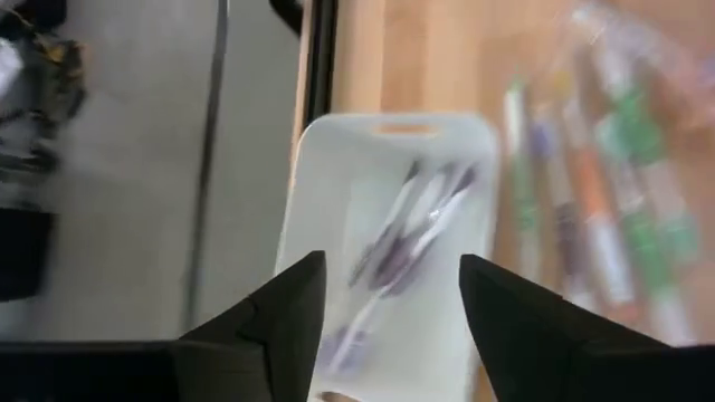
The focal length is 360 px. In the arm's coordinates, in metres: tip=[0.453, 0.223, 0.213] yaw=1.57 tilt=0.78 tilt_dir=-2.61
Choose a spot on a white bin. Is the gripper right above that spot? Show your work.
White bin: at (336, 201)
Spot straight below the gripper: (486, 295)
Gap right in the picture ≈ -0.101 m
Gap up in the picture ≈ 0.073 m
Picture right, in the arm's axes = (cos(yaw), sin(yaw)) = (cos(1.57), sin(1.57)) = (0.001, 1.000)
Picture up, in the arm's axes = (-sin(yaw), cos(yaw)) = (-1.000, 0.001)
Move = gap right × picture right + gap up × picture up = -0.101 × (0.001, 1.000) + 0.073 × (-1.000, 0.001) = (-0.073, -0.101) m
Target = tip + move = (0.453, 0.223) + (-0.073, -0.101) = (0.380, 0.122) m
Length of the move = √((-0.073)² + (-0.101)²) = 0.125 m
Lined up (within 0.02 m)? 0.125 ≥ 0.02, so no
